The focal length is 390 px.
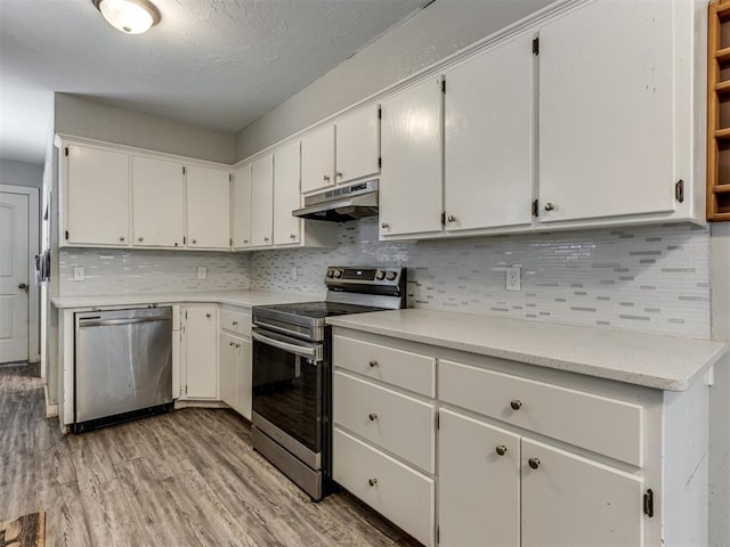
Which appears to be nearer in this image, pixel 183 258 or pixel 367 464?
pixel 367 464

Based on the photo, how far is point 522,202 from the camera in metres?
1.53

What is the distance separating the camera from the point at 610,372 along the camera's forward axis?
0.98 meters

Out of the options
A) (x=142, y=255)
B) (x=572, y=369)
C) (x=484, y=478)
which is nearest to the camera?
(x=572, y=369)

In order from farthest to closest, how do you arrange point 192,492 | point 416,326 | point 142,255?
1. point 142,255
2. point 192,492
3. point 416,326

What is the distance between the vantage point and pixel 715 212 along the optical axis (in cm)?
126

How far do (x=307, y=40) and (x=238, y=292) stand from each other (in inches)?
91.7

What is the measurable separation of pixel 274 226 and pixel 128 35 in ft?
4.75

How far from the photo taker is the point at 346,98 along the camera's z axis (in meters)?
2.57

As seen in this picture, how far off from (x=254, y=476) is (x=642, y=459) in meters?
1.90

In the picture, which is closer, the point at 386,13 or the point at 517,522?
the point at 517,522

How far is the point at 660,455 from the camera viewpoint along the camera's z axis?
935 millimetres

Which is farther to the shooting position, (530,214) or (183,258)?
(183,258)

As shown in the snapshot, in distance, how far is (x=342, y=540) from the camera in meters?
1.68

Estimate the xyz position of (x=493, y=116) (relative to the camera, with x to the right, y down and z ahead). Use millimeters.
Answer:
(528, -645, 1614)

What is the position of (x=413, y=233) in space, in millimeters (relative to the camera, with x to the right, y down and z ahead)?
(243, -203, 1969)

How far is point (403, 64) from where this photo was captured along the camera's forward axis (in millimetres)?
2174

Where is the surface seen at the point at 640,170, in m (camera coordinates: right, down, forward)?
(0.86, -0.32, 1.22)

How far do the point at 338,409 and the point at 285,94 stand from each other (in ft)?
7.86

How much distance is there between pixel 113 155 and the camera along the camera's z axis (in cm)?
310

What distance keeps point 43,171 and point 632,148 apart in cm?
602

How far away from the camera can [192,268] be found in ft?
12.3

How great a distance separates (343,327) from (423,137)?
100 cm
